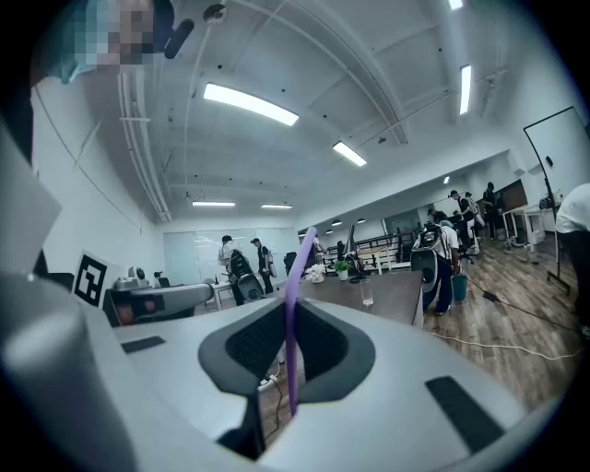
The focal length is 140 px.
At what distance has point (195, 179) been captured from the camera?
3446mm

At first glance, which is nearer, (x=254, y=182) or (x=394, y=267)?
(x=394, y=267)

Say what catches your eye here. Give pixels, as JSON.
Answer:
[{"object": "thin purple straw", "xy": [291, 304]}, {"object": "clear glass", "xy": [367, 294]}]

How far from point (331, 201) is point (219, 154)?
3901 mm

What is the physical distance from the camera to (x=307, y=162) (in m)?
3.950

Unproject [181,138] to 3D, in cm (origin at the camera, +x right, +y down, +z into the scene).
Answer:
(-231.1, -193.5, 201.4)

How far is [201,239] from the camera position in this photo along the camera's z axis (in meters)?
4.119

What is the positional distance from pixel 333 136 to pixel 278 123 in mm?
1389

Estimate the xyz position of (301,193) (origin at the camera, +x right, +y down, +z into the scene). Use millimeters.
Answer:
(299, -1814, 6015)

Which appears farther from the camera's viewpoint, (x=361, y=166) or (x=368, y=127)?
(x=361, y=166)

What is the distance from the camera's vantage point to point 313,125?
2594 mm

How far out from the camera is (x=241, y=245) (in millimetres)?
4807

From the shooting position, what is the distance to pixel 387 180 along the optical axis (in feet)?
11.271

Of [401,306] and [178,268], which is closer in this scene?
[401,306]

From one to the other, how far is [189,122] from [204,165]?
1371 mm

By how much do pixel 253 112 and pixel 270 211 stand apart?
396.4 centimetres

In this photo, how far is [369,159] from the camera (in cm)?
371.5

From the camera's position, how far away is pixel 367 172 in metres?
3.849
